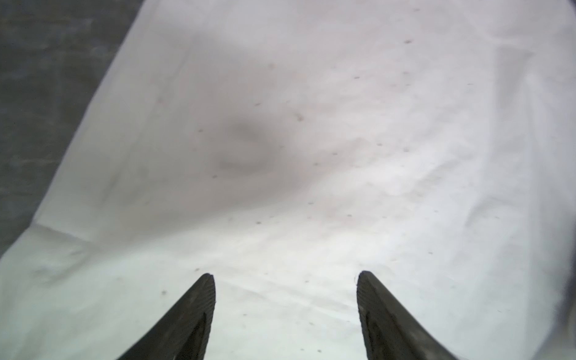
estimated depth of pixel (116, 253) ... 12.6 cm.
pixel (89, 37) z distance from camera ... 11.1 cm.
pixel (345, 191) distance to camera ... 16.3 cm.
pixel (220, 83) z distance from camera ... 13.0 cm.
